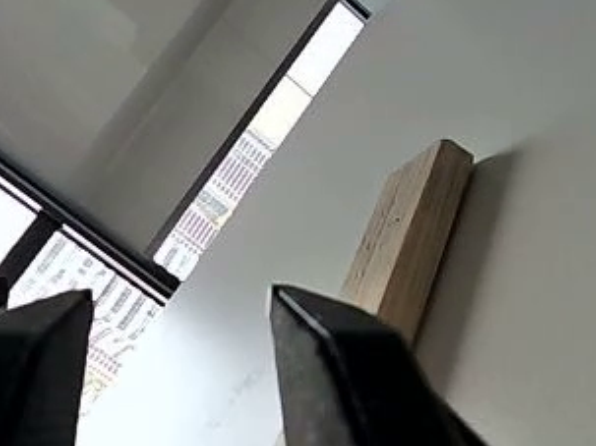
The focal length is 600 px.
Give the depth of the surface at (x=541, y=346) relative to the camera. Measure in millimeters. Format: JSON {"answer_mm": 192}
Give the depth of the surface at (x=282, y=179) relative to the camera. Measure in millimeters. Format: JSON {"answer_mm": 583}
Give the depth of the surface at (x=284, y=150) relative to the camera. Measure in millimeters. Format: JSON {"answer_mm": 662}
Give the depth of the surface at (x=557, y=258) relative to the camera. Measure in millimeters. Format: JSON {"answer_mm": 214}
